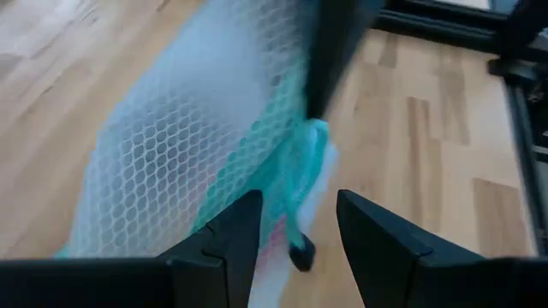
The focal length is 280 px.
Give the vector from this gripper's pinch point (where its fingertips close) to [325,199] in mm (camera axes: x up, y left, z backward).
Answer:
(-22, -38, -157)

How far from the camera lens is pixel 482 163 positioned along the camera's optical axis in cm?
29.5

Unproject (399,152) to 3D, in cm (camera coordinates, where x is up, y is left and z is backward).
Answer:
(0.4, -13.3, -29.8)

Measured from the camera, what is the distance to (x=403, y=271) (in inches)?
2.43

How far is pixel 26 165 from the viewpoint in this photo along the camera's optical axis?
27.3 centimetres

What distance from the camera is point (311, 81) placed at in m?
0.09

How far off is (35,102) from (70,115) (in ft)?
0.16

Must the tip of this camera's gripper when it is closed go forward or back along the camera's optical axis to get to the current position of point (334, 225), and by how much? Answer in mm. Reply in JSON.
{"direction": "forward", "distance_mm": 145}

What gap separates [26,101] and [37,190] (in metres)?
0.12

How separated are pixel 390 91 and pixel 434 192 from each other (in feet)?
0.45

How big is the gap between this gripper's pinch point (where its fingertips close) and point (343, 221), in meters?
0.02

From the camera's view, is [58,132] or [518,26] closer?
[58,132]

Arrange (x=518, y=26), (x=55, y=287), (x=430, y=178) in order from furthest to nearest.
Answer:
(x=518, y=26)
(x=430, y=178)
(x=55, y=287)

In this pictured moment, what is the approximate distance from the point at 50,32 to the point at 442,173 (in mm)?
525

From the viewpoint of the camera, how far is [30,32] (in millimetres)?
374

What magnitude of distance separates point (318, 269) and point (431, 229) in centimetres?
11.3

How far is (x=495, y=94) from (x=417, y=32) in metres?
0.13

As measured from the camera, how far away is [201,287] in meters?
0.04

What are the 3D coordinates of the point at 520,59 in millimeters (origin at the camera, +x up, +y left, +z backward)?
(132, -329, -370)

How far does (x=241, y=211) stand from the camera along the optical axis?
8.2 centimetres

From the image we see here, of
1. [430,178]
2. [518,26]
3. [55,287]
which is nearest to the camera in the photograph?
[55,287]

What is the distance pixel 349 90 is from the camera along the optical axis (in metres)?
0.34

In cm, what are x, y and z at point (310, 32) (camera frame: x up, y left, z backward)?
(3.8, -1.0, -8.5)

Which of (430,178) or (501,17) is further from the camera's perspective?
(501,17)

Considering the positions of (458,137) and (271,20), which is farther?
(458,137)

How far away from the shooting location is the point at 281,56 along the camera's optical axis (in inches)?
3.60

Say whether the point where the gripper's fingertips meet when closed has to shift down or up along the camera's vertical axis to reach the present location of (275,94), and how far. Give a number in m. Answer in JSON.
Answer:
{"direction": "up", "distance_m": 0.041}
